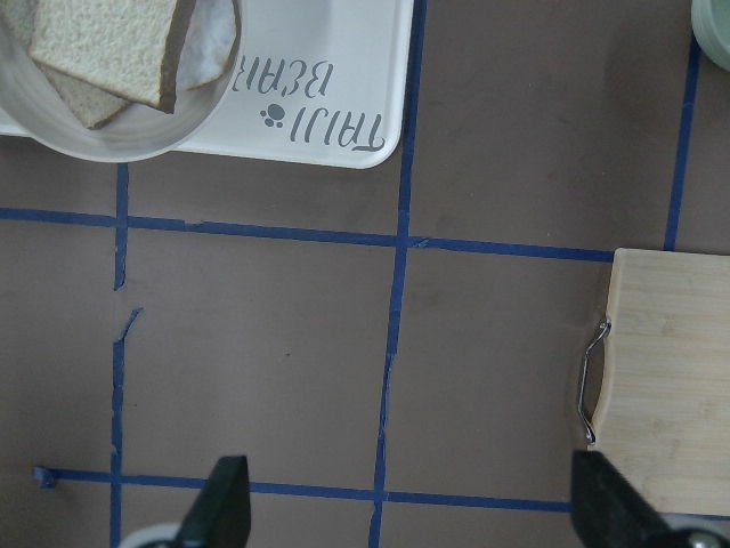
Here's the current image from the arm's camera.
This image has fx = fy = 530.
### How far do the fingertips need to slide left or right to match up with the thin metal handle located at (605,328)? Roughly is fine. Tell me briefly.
Close to 197 millimetres right.

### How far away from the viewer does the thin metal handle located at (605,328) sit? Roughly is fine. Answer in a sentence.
It's about 468 millimetres away.

